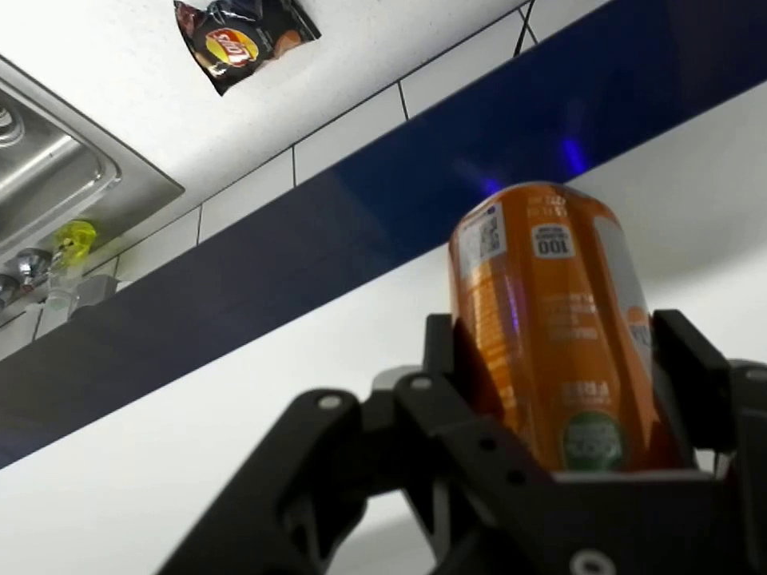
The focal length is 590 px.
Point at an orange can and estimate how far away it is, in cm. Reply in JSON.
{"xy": [562, 264], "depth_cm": 14.9}
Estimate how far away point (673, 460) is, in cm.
12.4
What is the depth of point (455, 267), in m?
0.170
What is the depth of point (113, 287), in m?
0.797
